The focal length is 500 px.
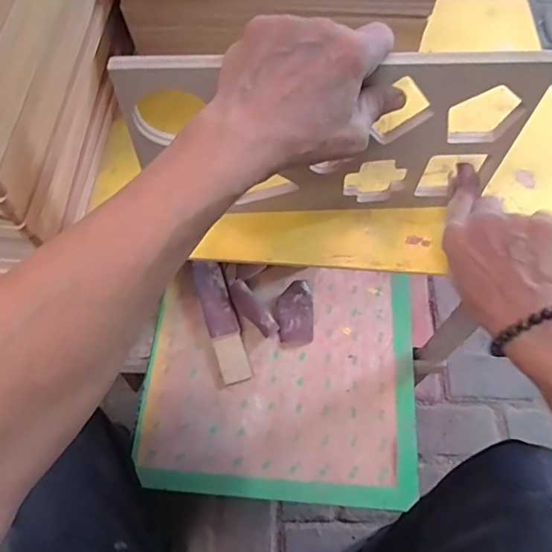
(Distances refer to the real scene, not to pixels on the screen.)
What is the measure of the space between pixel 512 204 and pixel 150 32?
0.393 meters

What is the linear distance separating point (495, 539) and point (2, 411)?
400mm

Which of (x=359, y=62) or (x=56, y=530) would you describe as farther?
(x=56, y=530)

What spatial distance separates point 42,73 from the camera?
362 mm

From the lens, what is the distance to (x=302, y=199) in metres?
0.449

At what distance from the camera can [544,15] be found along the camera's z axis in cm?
144.3

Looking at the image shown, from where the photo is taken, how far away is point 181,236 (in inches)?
10.32

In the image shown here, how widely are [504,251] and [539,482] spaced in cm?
21.2

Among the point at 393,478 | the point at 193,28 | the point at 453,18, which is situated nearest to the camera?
the point at 193,28

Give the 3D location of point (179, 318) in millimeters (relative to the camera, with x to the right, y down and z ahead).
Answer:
(-154, 67, 791)

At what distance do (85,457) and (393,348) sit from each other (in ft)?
1.592

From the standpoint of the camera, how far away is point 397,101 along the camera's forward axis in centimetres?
34.3

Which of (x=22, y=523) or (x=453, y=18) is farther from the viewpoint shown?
(x=453, y=18)

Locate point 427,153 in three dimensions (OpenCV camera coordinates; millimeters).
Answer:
(123, -100, 404)

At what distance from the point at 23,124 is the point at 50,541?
336mm

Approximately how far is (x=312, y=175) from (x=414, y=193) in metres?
0.097

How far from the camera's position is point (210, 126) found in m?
0.280

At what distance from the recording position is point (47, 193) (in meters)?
0.382

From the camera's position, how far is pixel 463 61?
0.329m

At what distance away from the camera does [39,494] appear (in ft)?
1.377

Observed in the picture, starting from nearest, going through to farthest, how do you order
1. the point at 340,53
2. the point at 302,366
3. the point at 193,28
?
the point at 340,53
the point at 193,28
the point at 302,366

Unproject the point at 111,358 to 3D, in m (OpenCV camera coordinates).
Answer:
(-0.085, 0.043, 0.256)
